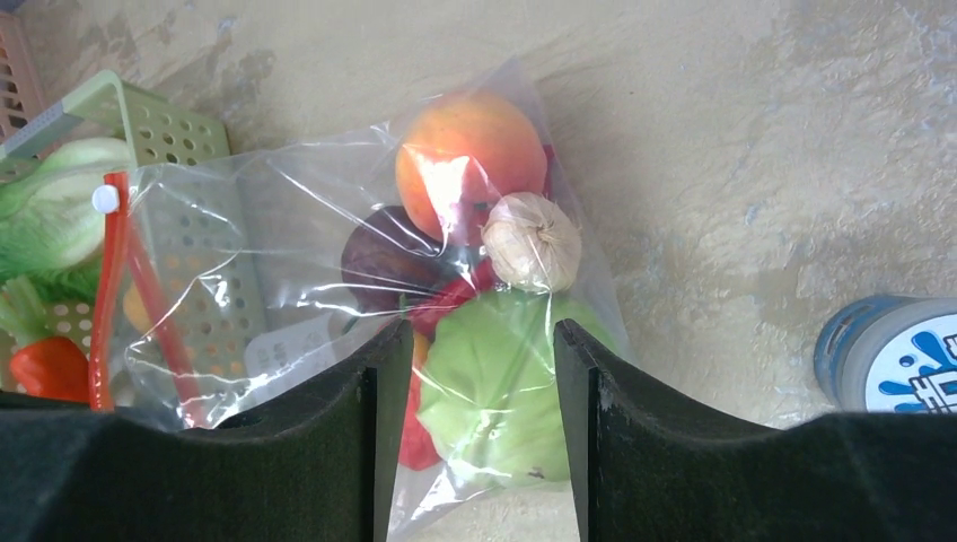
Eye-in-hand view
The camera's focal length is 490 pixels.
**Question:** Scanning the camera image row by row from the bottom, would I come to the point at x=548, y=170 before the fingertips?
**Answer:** No.

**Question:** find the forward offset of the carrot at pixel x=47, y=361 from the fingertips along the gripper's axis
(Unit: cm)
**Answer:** About 10cm along the axis.

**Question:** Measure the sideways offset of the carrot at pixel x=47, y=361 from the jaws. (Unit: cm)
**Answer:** Estimate: 33cm to the left.

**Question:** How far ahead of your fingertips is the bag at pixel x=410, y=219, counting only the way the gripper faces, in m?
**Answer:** 0.10m forward.

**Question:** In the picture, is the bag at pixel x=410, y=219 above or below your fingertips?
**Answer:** In the picture, the bag at pixel x=410, y=219 is above the fingertips.

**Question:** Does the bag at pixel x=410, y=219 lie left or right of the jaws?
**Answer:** Left, no doubt.

